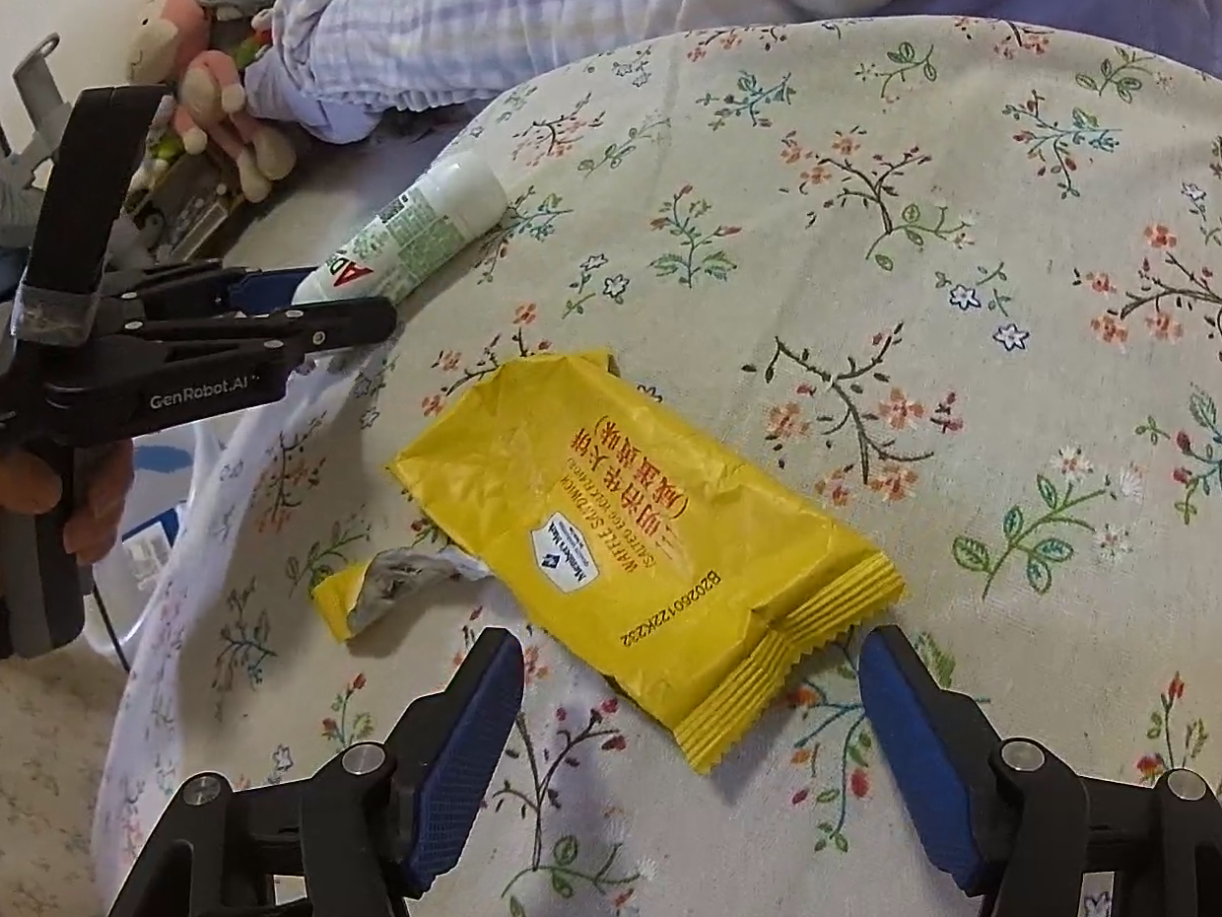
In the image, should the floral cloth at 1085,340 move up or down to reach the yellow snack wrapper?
down
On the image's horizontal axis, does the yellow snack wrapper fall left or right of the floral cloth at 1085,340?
left
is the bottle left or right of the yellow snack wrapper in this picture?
left
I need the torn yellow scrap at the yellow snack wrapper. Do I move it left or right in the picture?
right
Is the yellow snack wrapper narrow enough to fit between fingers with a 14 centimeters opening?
yes
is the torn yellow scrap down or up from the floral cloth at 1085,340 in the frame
down
